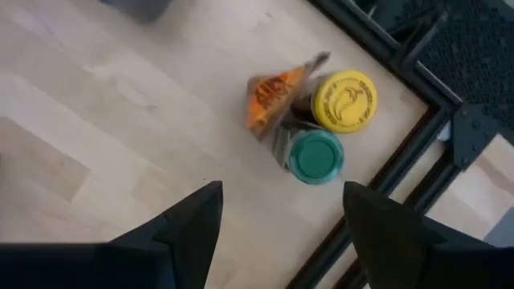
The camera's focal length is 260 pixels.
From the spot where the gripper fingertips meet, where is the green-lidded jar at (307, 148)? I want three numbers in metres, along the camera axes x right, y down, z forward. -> (0.028, -0.016, 0.090)
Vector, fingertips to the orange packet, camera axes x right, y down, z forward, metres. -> (0.004, -0.069, 0.131)
